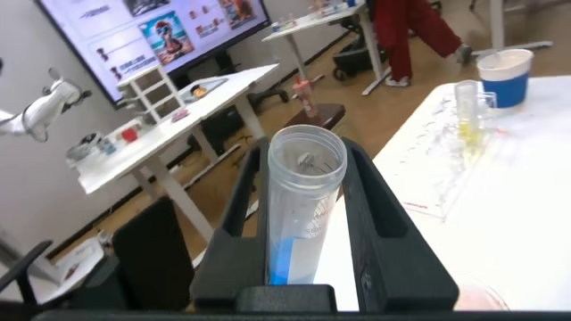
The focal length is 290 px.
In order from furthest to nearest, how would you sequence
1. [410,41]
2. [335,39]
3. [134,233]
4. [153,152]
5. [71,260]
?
[335,39] → [410,41] → [71,260] → [153,152] → [134,233]

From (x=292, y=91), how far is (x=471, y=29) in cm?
189.4

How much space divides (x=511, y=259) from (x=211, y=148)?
2478 mm

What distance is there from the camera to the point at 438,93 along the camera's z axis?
0.671 meters

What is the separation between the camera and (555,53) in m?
1.887

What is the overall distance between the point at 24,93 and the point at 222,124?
5.310 feet

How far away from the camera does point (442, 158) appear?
0.484 m

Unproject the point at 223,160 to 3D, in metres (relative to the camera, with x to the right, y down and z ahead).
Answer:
(-0.528, 0.004, 2.669)

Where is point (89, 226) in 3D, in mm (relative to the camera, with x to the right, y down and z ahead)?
(-1770, 616, 2648)

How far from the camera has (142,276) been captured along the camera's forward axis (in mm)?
785

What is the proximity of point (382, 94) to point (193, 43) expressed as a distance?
178.5cm

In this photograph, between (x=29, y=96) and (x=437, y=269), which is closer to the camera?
(x=437, y=269)

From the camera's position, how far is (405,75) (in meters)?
2.308

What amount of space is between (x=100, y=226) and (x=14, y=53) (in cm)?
153.2

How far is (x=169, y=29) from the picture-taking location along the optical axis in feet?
8.320

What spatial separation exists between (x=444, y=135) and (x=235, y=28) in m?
2.857

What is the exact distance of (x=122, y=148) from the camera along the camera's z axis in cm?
156.8

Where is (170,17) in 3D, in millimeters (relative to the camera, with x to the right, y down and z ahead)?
(-971, -1258, 2531)

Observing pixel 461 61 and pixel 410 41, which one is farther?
pixel 410 41

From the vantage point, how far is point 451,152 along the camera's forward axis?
479mm

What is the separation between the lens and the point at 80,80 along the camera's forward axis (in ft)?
7.774

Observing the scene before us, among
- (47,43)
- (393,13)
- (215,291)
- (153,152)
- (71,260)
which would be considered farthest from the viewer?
(47,43)
